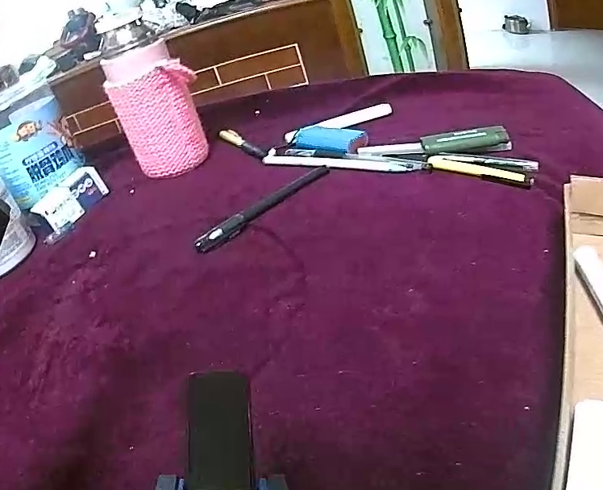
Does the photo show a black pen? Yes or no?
Yes.

